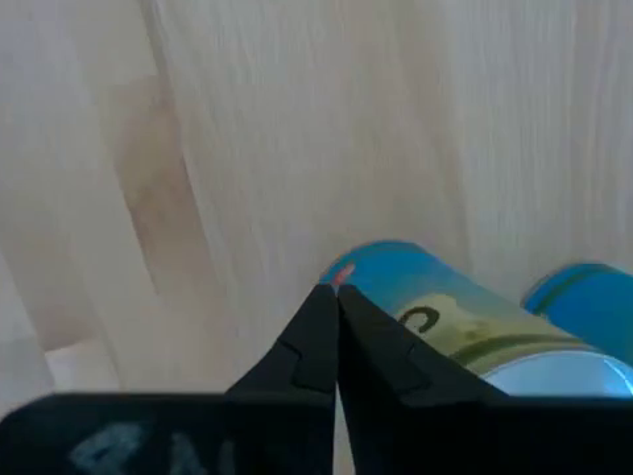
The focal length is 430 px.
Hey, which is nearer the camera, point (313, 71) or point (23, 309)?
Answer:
point (313, 71)
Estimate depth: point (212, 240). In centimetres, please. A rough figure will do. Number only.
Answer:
17
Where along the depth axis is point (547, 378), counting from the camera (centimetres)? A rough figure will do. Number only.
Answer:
10
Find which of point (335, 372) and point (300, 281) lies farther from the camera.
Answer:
point (300, 281)
